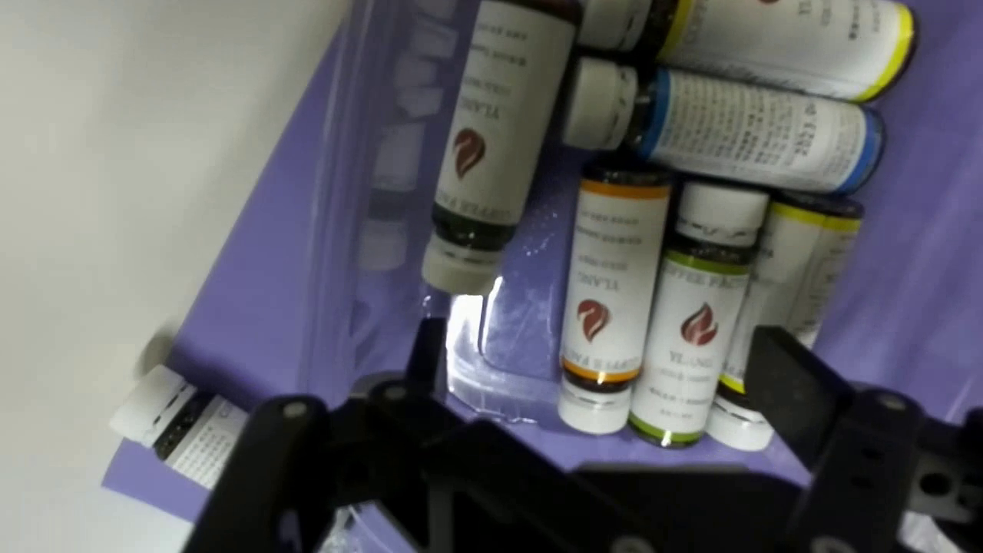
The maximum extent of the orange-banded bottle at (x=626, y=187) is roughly 0.081 metres.
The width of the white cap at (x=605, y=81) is 0.016 metres.
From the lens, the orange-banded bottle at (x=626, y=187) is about 0.142 metres away.
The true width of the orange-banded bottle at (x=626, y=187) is 0.023 metres.
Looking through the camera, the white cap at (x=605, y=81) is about 0.134 metres away.
